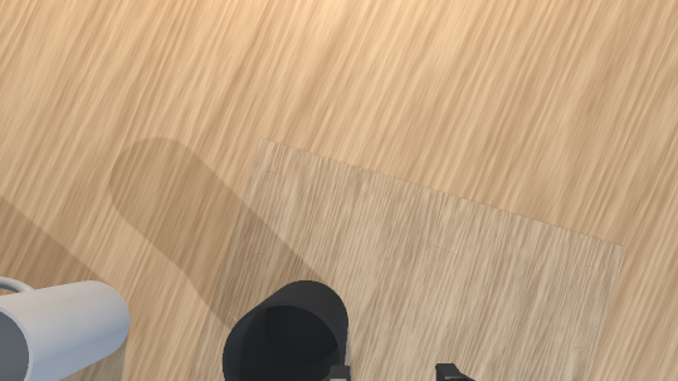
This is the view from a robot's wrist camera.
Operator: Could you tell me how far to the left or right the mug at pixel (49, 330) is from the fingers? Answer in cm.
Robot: 24.4 centimeters left
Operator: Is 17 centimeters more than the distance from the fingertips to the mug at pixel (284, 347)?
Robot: no
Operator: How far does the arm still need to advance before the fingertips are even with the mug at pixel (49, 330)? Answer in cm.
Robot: around 13.3 centimeters
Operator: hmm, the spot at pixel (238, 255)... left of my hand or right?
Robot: left
